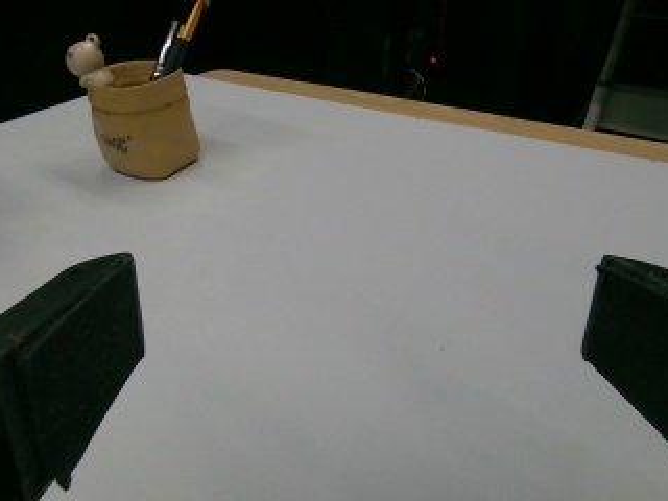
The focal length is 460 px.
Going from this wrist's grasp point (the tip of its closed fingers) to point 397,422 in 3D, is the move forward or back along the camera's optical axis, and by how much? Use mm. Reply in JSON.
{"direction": "forward", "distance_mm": 70}

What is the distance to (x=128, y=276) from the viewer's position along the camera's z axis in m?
0.082

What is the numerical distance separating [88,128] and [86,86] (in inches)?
5.82

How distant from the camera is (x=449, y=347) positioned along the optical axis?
8.38 inches

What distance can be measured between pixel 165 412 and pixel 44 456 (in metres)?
0.141

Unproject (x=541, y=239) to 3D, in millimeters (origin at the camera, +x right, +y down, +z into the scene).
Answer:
(126, -7, 280)

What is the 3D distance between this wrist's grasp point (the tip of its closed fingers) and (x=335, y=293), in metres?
0.135

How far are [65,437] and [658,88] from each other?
170.0 centimetres

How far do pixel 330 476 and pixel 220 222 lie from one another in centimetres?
19.3

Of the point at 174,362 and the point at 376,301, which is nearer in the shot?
the point at 174,362

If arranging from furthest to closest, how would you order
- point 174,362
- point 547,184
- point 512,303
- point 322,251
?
point 547,184 > point 322,251 > point 512,303 > point 174,362

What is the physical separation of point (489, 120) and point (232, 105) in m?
0.276

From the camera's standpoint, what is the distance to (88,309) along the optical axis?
0.228 feet

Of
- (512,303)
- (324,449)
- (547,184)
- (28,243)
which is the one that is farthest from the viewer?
(547,184)

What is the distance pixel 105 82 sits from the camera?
339 mm

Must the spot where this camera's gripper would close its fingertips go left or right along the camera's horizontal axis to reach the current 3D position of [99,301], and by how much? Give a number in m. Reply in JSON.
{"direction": "left", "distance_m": 0.044}

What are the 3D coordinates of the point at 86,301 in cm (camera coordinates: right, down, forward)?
(-3.8, 0.8, 6.9)

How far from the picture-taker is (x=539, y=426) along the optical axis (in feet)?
0.588

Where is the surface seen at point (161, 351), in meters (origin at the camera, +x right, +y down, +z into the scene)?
(-0.084, 0.049, 0.217)

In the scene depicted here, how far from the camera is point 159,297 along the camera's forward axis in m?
0.250

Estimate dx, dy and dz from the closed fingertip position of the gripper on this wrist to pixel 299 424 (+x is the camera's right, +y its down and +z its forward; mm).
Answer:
(-19, 64, 71)

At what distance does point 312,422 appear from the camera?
18.4 cm

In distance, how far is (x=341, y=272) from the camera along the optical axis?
261 millimetres

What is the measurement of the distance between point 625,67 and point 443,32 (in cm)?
71.6

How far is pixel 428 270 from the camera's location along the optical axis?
10.21 inches

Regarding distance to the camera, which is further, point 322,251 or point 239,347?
point 322,251

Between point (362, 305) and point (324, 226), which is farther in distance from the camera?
point (324, 226)
